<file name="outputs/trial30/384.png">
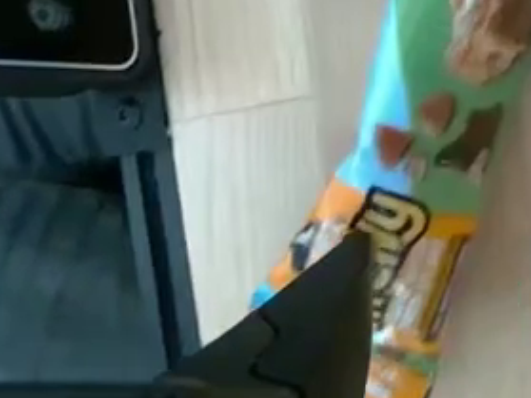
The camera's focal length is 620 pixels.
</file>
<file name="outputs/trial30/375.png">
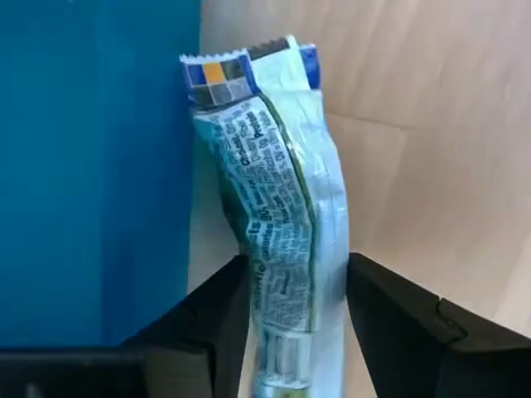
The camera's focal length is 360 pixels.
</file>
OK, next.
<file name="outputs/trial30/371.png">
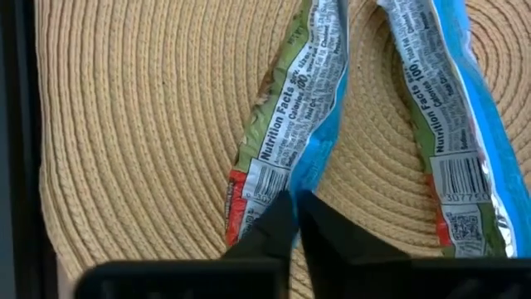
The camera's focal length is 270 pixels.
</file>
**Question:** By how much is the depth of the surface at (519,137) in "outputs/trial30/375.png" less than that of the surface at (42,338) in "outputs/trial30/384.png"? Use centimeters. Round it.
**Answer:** 46

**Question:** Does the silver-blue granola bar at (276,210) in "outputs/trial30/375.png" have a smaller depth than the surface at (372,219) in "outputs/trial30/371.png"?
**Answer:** yes

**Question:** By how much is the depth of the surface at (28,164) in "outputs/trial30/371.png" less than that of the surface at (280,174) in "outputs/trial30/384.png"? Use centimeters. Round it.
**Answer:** 5

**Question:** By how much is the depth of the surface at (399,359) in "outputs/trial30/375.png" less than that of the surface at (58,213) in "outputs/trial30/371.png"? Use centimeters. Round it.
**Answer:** 3

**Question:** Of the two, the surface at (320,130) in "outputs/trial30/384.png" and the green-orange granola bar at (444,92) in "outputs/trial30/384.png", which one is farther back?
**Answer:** surface at (320,130) in "outputs/trial30/384.png"

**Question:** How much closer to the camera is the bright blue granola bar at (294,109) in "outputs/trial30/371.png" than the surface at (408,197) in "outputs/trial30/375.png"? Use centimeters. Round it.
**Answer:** 2

